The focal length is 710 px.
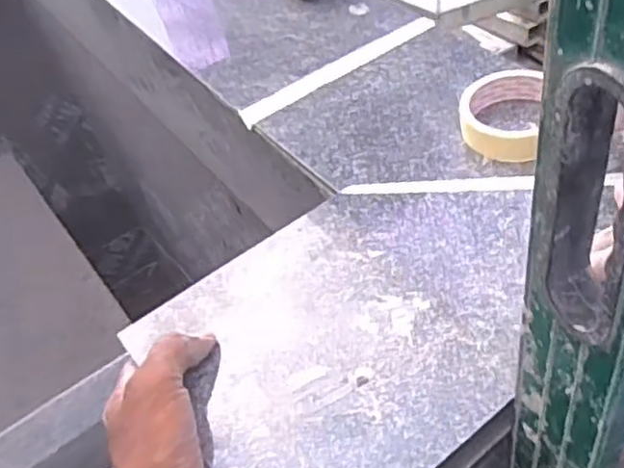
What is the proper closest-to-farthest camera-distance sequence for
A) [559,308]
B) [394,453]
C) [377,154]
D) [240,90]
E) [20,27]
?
[559,308] → [394,453] → [377,154] → [240,90] → [20,27]

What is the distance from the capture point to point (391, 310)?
1.409 ft

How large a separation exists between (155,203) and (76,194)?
0.321 meters

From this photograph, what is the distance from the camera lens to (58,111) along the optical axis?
1568mm

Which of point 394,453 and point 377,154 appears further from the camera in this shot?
point 377,154

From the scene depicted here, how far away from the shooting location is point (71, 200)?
1.684m

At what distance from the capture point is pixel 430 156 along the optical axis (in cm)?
55.0

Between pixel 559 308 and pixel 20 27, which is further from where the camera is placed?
pixel 20 27

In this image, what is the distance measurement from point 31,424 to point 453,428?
0.861ft

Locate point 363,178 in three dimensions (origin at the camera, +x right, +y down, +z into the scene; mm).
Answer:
(42, -43, 546)

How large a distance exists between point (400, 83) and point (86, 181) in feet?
3.924

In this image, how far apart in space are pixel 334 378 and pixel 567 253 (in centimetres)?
17.9

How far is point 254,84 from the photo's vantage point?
66.4 centimetres

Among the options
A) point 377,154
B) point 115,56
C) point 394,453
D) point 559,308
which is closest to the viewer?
point 559,308

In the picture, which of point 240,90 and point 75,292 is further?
point 75,292

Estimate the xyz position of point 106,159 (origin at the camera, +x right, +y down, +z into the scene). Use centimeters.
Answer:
(-45.1, -16.9, 167.5)

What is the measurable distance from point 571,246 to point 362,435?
169mm

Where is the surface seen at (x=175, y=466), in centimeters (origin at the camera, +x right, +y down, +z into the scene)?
(-6.6, 11.6, 36.9)

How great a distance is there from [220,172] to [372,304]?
1.317 feet

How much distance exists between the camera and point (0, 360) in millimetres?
1548

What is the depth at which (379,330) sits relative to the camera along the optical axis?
16.58 inches

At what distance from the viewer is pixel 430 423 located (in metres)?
0.373

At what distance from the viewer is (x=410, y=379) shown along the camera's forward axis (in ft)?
1.294
